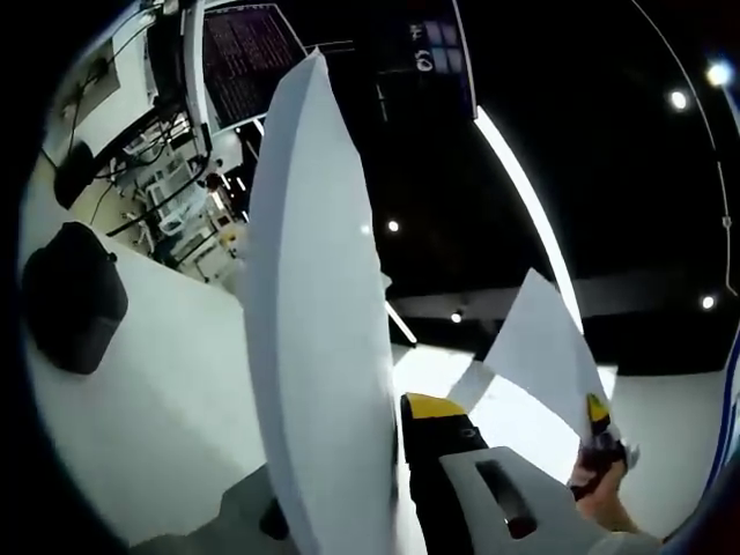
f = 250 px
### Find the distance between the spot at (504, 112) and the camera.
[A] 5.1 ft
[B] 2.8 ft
[A]

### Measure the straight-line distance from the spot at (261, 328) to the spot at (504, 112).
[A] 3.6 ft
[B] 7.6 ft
[B]

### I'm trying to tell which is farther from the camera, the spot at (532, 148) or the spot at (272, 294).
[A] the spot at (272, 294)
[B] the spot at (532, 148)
[B]

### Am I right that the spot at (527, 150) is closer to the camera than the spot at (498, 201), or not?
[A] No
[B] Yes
[B]

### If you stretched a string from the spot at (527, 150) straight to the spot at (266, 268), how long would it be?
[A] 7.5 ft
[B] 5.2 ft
[A]

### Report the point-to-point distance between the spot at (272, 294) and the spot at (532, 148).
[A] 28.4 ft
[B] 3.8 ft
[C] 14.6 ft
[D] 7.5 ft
[D]

